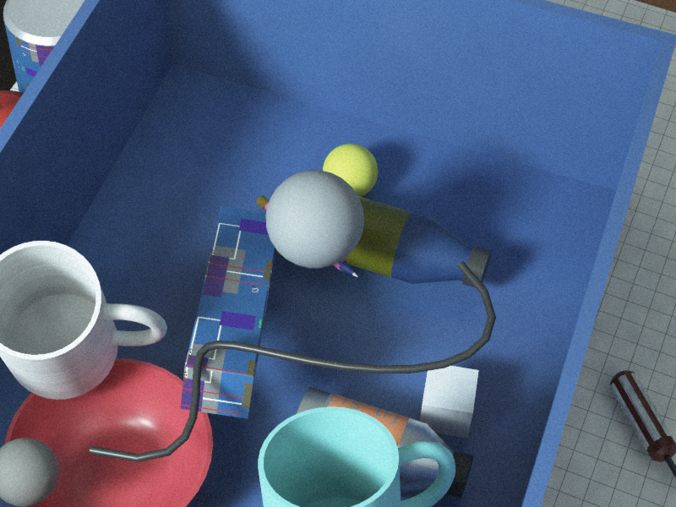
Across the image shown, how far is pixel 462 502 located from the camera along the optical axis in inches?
38.11

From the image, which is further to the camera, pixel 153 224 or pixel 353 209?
pixel 153 224

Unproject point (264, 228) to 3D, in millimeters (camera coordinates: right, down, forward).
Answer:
(-52, -18, 1020)

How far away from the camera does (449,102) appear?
44.13 inches

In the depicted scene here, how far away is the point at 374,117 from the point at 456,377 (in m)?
0.270

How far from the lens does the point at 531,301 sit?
1068 millimetres

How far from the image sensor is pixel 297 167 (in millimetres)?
1137

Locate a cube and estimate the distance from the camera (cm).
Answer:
(449, 400), 97.5 cm

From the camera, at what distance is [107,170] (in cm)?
112.2

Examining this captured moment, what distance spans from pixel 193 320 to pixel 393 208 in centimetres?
16.8

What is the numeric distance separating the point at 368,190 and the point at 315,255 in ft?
0.547

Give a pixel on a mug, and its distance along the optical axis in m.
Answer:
[343, 463], 0.865 m

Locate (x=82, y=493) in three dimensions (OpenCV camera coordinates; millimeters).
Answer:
(-171, 160, 958)

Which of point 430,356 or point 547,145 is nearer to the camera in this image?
point 430,356

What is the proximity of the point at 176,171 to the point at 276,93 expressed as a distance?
0.115 meters

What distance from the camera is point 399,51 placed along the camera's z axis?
109.7 cm

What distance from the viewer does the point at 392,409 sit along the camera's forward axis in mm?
1009

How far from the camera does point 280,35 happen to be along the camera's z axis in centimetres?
112.7
